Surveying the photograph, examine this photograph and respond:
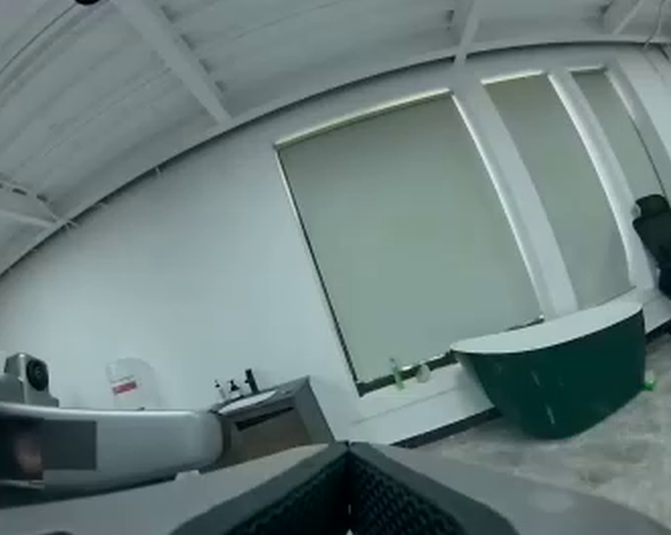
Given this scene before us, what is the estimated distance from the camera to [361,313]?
7.507ft

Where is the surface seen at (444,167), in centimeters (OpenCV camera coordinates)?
(86.2, -81.3, 233.0)

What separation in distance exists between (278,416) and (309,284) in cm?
94.1

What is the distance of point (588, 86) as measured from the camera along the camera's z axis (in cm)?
224.1

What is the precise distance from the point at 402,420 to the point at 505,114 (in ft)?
8.559

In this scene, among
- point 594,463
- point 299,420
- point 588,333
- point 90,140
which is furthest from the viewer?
point 90,140

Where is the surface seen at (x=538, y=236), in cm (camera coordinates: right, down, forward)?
(150.0, -26.4, 202.9)

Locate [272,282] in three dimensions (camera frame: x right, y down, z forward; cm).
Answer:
(-46.3, 10.8, 223.1)

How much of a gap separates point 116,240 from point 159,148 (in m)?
0.920

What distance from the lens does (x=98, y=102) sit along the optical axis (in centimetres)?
175.1

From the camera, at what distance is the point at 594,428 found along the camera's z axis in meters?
1.237

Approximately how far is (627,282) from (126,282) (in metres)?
4.357

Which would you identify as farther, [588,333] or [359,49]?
[359,49]

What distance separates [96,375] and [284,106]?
9.805 ft

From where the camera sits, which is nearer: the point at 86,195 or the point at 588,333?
the point at 588,333

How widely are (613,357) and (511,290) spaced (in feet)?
3.121

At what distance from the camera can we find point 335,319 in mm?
2312

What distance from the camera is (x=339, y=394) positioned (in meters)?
2.068

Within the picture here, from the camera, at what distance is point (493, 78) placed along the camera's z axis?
7.515ft

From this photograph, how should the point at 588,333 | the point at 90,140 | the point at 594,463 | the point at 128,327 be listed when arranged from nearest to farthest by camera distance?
the point at 594,463
the point at 588,333
the point at 90,140
the point at 128,327

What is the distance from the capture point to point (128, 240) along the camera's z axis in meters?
2.482

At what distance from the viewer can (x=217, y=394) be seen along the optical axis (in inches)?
85.32
